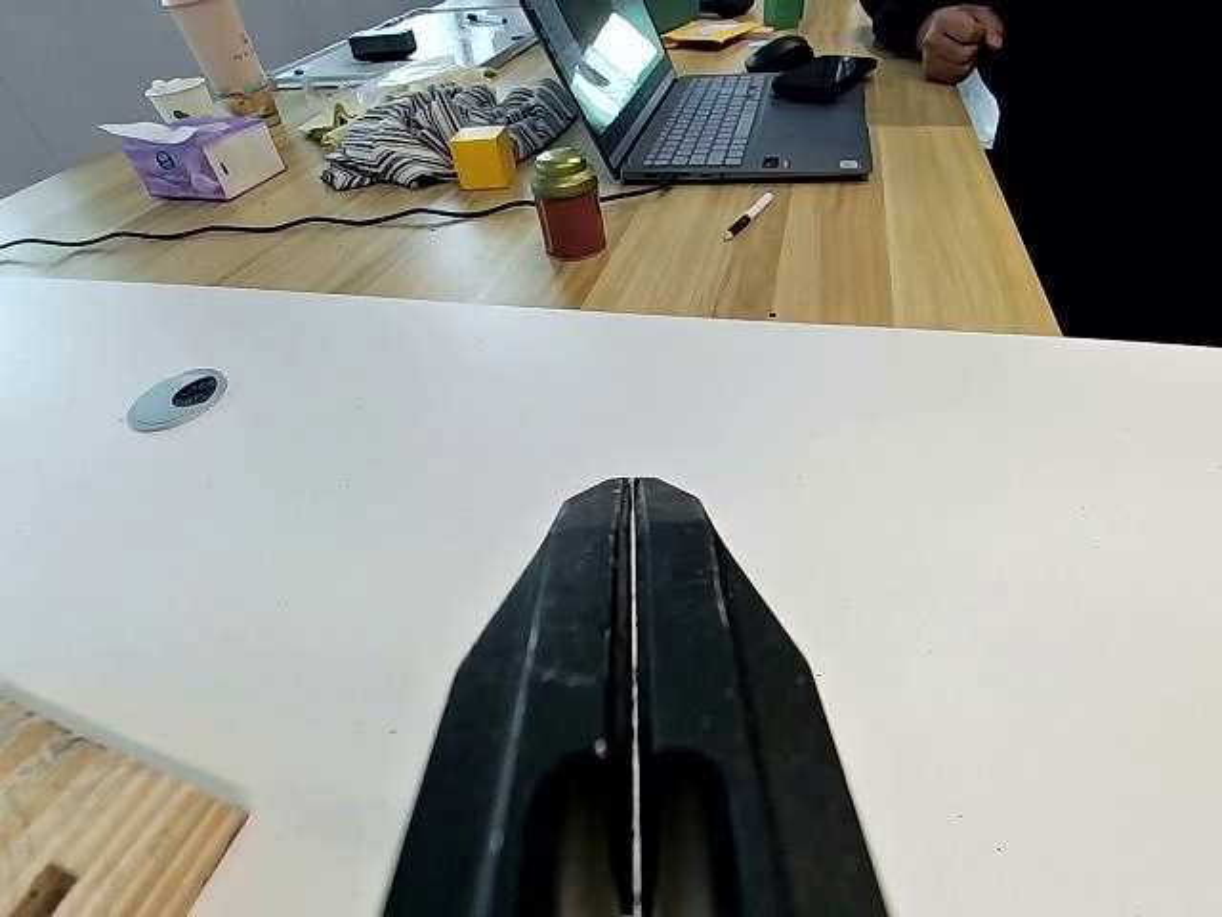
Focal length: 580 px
Query: How wide is the small tin from the gripper's point of view? Measure in centimeters. Tell me briefly.
Result: Looks like 5.2 cm.
Query: Next, the distance between the small tin at [568, 203] and the laptop at [695, 94]. Measure in centimeters. Tell me briefly.
Result: Estimated: 40.7 cm.
Query: What's nearer the camera in this picture, the laptop or the small tin? Tell me briefly.
Result: the small tin
